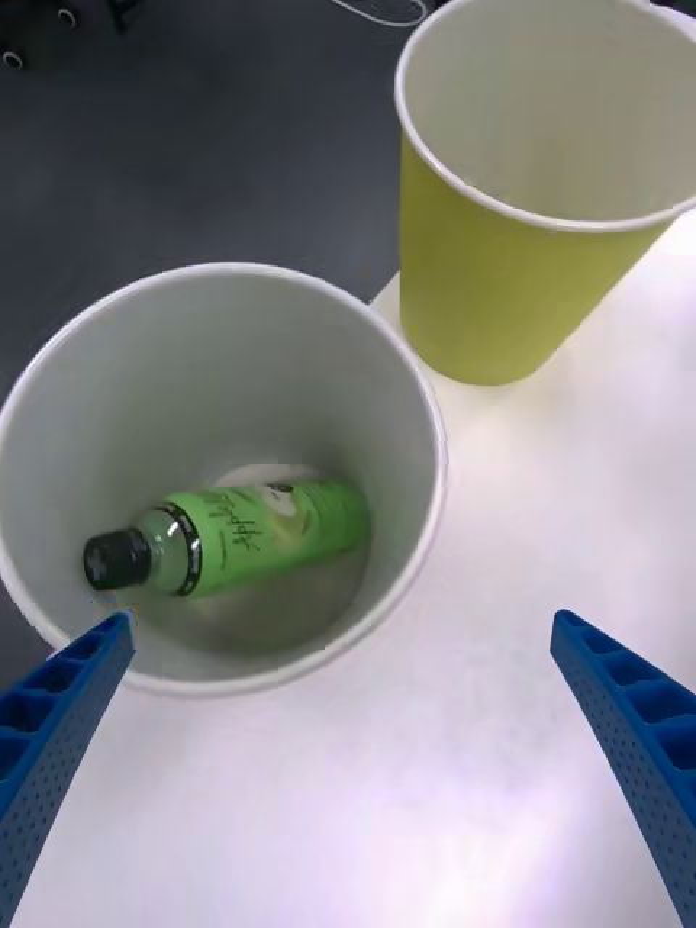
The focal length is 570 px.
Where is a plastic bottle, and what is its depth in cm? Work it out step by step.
Pixel: (241, 538)
Endpoints: (217, 487), (233, 586)
Size in pixels = sqrt((233 - 217)^2 + (586 - 487)^2) = 100 px
True size: about 6.7 cm
Depth = focal length * true size / size in pixels = 570 * 6.7 / 100 = 38.2 cm
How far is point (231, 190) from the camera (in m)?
1.553
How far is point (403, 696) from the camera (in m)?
0.435
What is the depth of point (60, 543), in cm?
28.3
